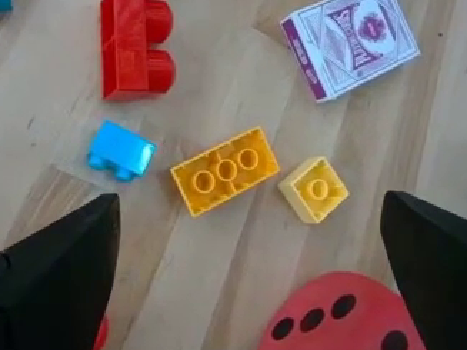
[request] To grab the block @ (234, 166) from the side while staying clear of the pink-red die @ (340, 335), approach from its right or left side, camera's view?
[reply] left
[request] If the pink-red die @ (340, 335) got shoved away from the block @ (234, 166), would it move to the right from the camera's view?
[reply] yes
